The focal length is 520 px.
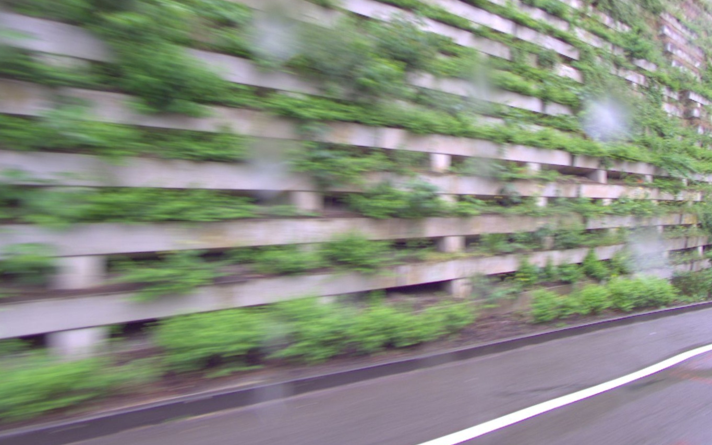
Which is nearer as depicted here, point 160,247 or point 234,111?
point 160,247

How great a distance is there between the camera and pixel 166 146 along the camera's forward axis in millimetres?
5332

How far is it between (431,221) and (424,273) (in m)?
0.73

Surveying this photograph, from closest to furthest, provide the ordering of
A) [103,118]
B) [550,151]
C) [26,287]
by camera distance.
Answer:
[26,287]
[103,118]
[550,151]

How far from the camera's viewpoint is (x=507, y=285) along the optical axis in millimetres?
7961

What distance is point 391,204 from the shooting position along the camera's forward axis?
656 cm

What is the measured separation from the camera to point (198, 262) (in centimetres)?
551

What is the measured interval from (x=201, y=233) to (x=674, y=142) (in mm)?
13357

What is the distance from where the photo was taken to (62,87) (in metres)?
4.79

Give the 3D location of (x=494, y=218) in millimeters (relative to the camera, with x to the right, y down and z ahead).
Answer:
(2156, -54, 7937)

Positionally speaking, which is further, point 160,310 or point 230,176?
point 230,176

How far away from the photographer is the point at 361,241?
617cm

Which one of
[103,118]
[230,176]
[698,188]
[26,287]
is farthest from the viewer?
[698,188]

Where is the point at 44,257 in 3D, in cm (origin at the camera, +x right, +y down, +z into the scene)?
(-226, 25, 395)

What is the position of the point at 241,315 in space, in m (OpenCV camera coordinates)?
(-1.22, 0.97, 5.65)

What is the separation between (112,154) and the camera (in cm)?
484

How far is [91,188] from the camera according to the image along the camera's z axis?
4.74 m

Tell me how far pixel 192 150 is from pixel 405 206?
2.78 m

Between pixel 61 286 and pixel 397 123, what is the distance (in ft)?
14.6

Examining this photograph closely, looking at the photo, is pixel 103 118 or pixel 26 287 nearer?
pixel 26 287

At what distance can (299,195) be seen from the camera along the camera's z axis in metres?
6.13

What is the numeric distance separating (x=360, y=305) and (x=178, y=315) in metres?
2.24

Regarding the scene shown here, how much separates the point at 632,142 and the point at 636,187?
1.10 meters
